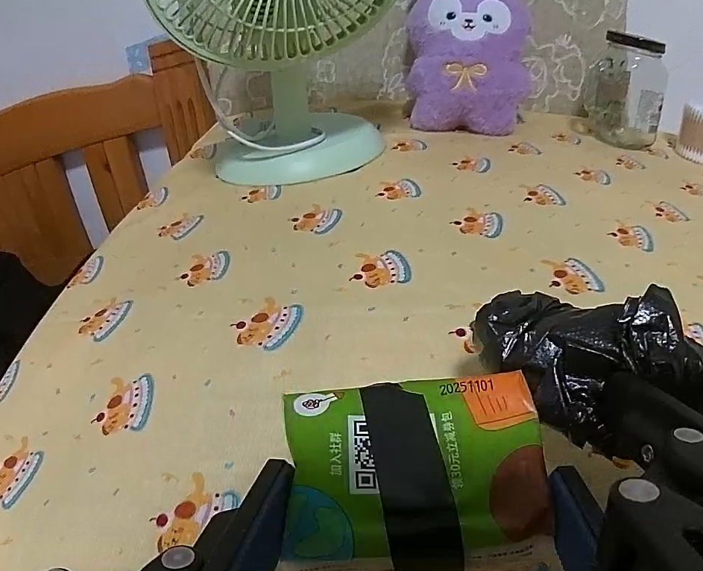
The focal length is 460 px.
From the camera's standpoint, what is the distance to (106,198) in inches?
26.16

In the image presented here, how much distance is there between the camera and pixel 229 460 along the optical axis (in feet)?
0.58

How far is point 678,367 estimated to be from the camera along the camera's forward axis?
103mm

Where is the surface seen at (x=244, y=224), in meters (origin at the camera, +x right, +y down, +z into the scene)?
(-0.082, -0.047, 0.341)

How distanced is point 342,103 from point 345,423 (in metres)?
0.54

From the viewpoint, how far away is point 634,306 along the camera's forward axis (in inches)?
4.65

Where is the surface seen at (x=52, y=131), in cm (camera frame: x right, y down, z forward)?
(-48.2, -25.9, 59.2)

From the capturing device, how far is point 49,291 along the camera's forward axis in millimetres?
722

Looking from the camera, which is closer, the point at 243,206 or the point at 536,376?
the point at 536,376

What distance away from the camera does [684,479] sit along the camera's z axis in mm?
60

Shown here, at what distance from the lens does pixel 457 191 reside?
35.6cm

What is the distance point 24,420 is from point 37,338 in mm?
74

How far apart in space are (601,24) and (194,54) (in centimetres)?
49.4

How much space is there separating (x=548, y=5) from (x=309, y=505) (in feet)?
2.00

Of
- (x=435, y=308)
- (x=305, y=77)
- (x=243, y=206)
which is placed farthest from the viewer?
(x=305, y=77)

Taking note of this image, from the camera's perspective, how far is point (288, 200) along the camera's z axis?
0.37 metres

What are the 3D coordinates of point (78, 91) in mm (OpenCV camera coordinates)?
(-418, -303, 561)

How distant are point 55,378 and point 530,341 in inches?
9.87

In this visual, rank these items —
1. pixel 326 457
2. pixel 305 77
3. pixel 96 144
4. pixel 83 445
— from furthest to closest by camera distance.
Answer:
pixel 96 144 > pixel 305 77 > pixel 83 445 > pixel 326 457

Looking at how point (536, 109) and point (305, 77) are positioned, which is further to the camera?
point (536, 109)

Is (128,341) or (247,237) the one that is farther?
(247,237)

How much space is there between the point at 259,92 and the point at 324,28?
0.30 meters

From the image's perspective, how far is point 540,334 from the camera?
0.13m
